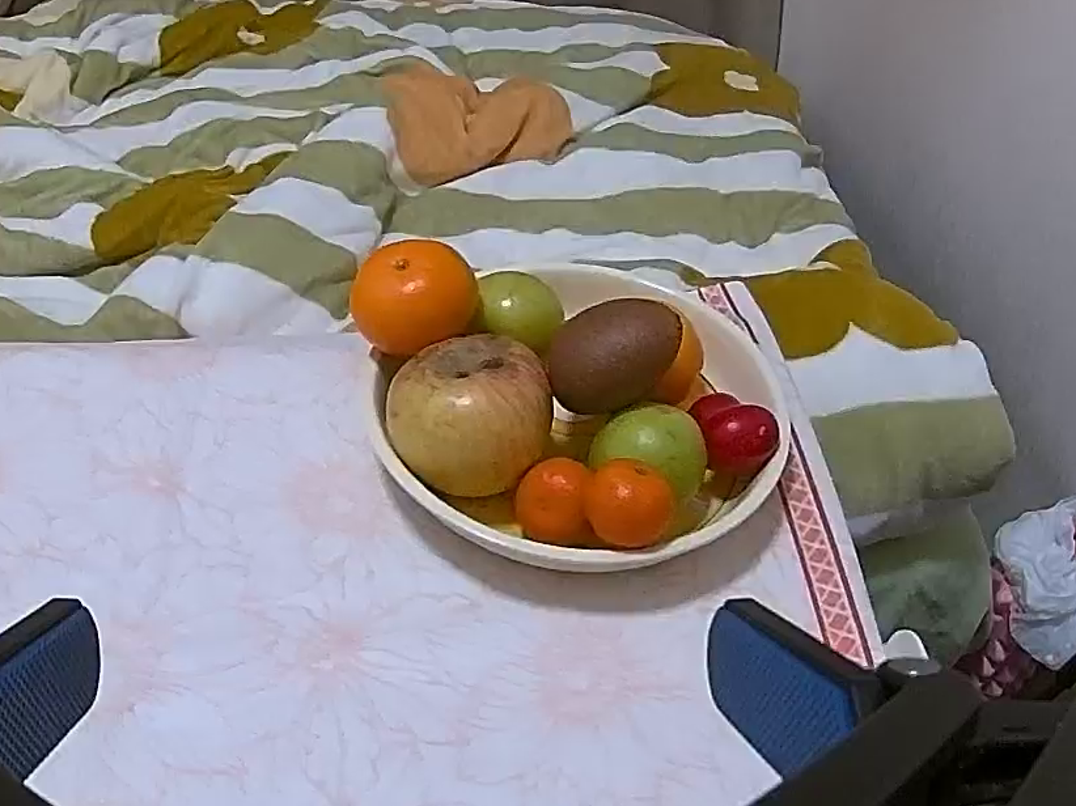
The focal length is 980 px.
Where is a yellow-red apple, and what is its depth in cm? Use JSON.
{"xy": [469, 415], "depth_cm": 39.5}
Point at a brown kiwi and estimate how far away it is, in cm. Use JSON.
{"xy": [615, 353], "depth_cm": 40.6}
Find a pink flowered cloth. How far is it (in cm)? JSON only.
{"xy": [227, 569], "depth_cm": 41.4}
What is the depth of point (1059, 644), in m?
0.677
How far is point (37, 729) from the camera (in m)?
0.106
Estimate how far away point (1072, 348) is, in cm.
76.5
